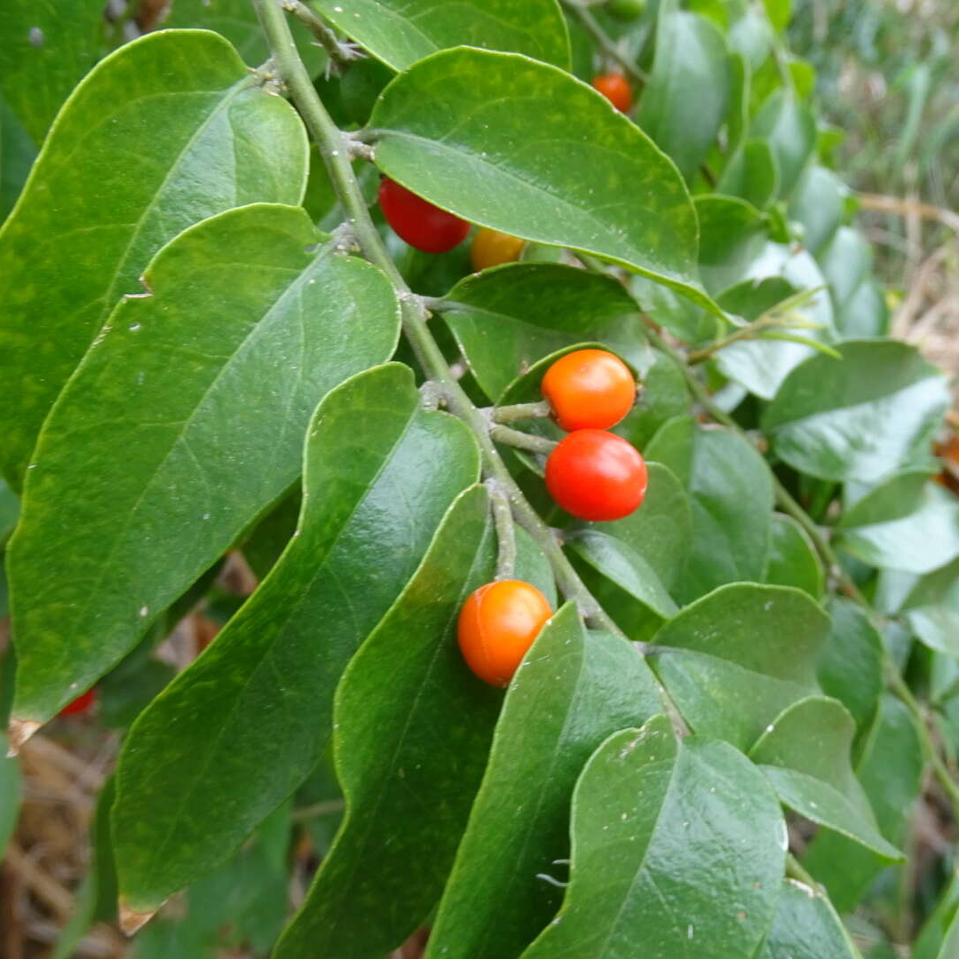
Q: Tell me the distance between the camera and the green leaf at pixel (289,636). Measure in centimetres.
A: 11.6
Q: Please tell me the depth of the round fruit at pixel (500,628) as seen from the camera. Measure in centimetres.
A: 10.9
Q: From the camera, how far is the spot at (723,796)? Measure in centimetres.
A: 11.6
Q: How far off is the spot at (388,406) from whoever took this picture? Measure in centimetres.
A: 11.7
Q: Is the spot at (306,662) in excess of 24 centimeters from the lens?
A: no
